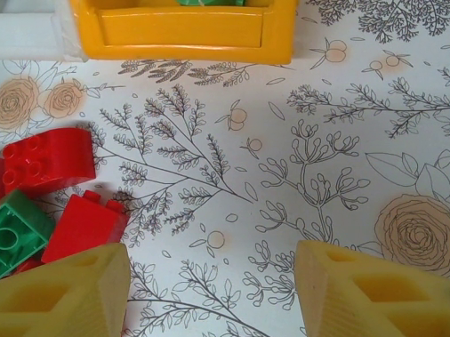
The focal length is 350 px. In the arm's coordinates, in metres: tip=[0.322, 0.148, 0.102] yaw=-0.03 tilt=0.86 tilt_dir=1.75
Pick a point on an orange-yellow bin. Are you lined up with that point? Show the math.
Orange-yellow bin: pixel (188, 33)
Spot straight below the gripper: (253, 264)
Offset right in the picture ≈ -0.022 m
Offset up in the picture ≈ 0.112 m
Picture right, in the arm's axes = (cos(yaw), sin(yaw)) = (cos(-0.03), sin(-0.03)) = (1.000, -0.030)
Picture up, in the arm's axes = (-sin(yaw), cos(yaw)) = (0.030, 1.000)
Move = offset right × picture right + offset up × picture up = -0.022 × (1.000, -0.030) + 0.112 × (0.030, 1.000) = (-0.019, 0.113) m
Goal = tip + move = (0.322, 0.148) + (-0.019, 0.113) = (0.303, 0.261) m
Distance to move = √((-0.019)² + 0.113²) = 0.115 m
Lined up (within 0.02 m)? 0.115 ≥ 0.02, so no
